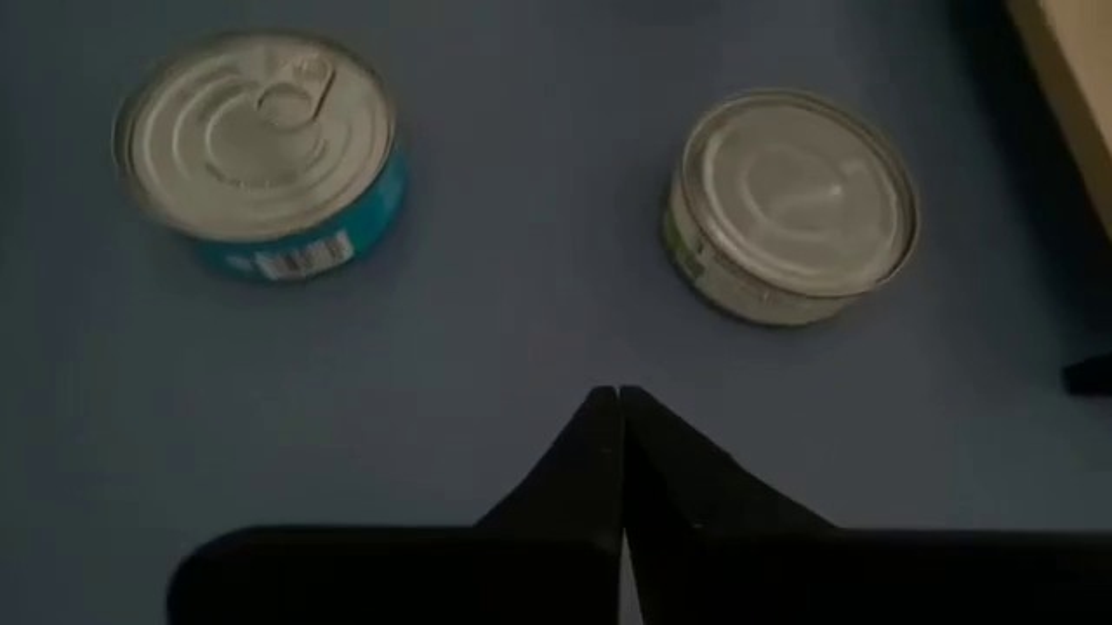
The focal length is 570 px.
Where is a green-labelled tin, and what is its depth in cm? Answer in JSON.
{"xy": [794, 198], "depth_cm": 19.5}
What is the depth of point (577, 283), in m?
0.21
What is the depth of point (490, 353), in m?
0.19
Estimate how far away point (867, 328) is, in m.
0.21
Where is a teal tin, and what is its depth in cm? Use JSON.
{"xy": [261, 141], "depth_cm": 18.2}
